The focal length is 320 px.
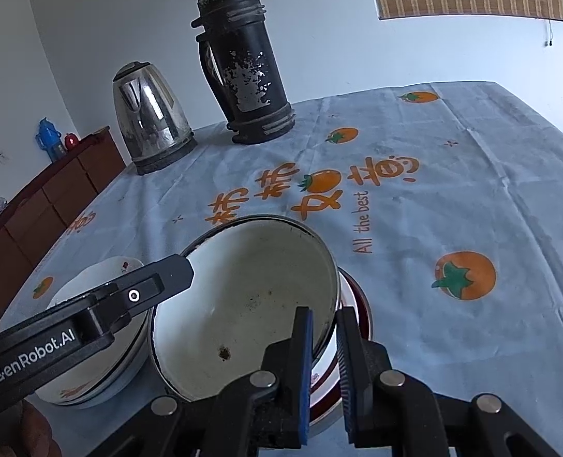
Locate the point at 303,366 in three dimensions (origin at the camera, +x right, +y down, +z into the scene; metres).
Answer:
(0.006, 0.039, 0.084)

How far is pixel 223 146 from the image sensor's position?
647 mm

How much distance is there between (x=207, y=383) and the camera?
0.491 feet

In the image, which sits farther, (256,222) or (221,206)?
(221,206)

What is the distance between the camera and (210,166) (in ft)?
1.88

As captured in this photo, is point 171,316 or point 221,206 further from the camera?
point 221,206

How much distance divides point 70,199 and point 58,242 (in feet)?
5.74

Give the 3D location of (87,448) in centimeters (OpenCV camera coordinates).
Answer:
(-17.8, 18.8, 18.9)

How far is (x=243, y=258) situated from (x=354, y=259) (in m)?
0.13

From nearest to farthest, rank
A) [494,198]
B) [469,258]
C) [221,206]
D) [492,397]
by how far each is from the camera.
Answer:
[492,397], [469,258], [494,198], [221,206]

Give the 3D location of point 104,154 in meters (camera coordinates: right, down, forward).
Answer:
(-1.447, -0.591, 2.240)

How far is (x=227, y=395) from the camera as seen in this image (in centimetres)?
7.3

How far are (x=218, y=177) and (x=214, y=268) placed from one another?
13.74 inches

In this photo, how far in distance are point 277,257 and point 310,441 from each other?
0.12 m

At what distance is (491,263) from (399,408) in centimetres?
21.6

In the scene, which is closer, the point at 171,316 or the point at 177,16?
the point at 171,316

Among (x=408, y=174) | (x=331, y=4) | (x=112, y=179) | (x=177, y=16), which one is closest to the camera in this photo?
(x=408, y=174)

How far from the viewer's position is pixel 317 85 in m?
1.72

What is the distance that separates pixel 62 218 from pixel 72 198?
6.62 inches

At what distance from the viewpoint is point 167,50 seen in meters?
1.76

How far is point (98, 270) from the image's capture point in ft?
1.06

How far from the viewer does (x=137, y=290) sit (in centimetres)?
12.7

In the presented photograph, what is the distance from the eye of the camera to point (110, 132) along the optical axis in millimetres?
2286
